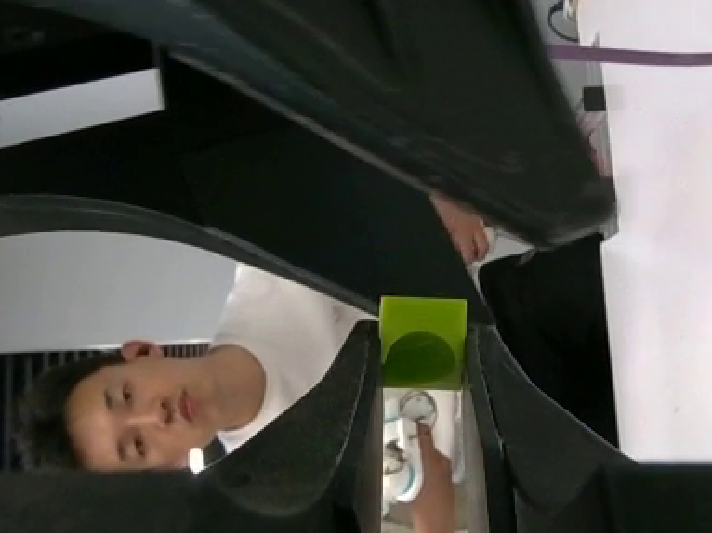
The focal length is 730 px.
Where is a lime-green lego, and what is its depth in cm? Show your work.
Location: (421, 329)
Opposite edges: (422, 299), (422, 389)
Apparent size = 389 - 299 = 90 px
Actual size ≈ 1.6 cm
Depth = focal length · actual size / apparent size = 730 · 1.6 / 90 = 13.0 cm
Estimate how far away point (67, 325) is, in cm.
274.3
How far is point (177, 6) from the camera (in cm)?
9.5
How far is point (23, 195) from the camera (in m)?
0.152
